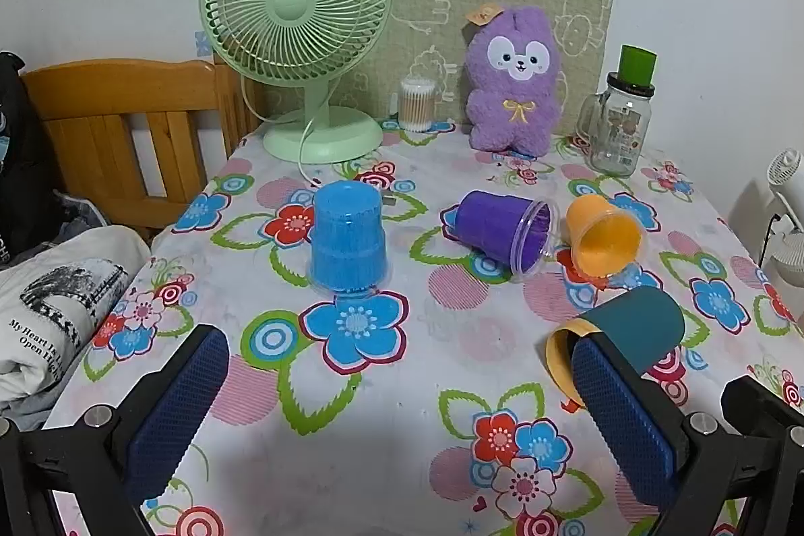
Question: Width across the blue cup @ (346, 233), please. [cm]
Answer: Maybe 5.9 centimeters.

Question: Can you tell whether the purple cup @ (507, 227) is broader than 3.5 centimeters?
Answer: Yes.

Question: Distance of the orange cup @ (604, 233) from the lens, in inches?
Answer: Roughly 14.9 inches.

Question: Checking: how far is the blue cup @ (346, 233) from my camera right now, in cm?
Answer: 31.4 centimeters, roughly.

